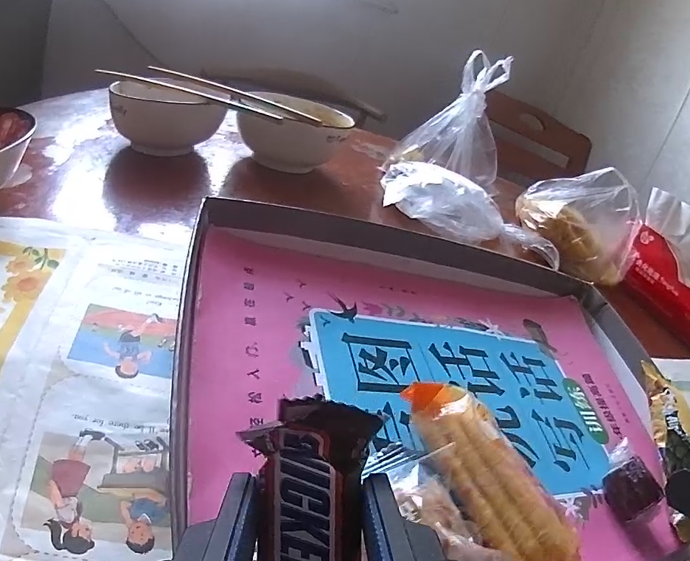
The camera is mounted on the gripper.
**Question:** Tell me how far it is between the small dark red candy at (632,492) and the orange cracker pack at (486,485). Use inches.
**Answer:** 4.0 in

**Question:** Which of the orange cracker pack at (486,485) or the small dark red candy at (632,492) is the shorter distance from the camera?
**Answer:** the orange cracker pack

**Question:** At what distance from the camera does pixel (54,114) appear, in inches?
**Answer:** 16.9 in

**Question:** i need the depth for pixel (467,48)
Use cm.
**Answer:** 121.0 cm

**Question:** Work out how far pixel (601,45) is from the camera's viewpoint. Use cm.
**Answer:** 114.7 cm

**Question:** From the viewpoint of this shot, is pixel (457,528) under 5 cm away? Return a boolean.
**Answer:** false

